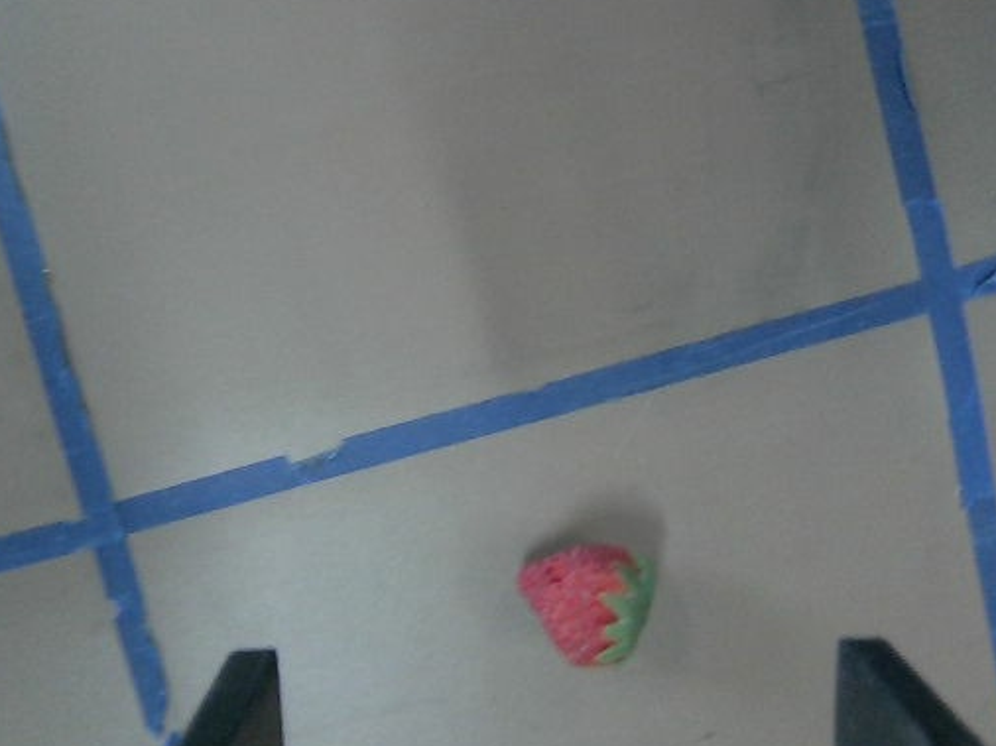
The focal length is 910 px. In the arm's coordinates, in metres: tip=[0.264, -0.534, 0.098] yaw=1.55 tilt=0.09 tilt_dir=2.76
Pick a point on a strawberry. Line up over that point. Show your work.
Strawberry: pixel (587, 593)
Going straight down, the gripper lands at: (519, 531)
Gap right in the image ~ 0.015 m
Gap up in the image ~ -0.011 m
Image right, in the arm's axes = (cos(yaw), sin(yaw)) = (cos(1.55), sin(1.55)) = (0.021, 1.000)
Image up, in the arm's axes = (-sin(yaw), cos(yaw)) = (-1.000, 0.021)
Move = gap right * image right + gap up * image up = 0.015 * (0.021, 1.000) + (-0.011) * (-1.000, 0.021) = (0.011, 0.015) m
Target = tip + move = (0.264, -0.534) + (0.011, 0.015) = (0.275, -0.519) m
Distance to move = sqrt(0.011**2 + 0.015**2) = 0.019 m
Lined up before the move (within 0.02 m)? 0.019 < 0.02, so yes
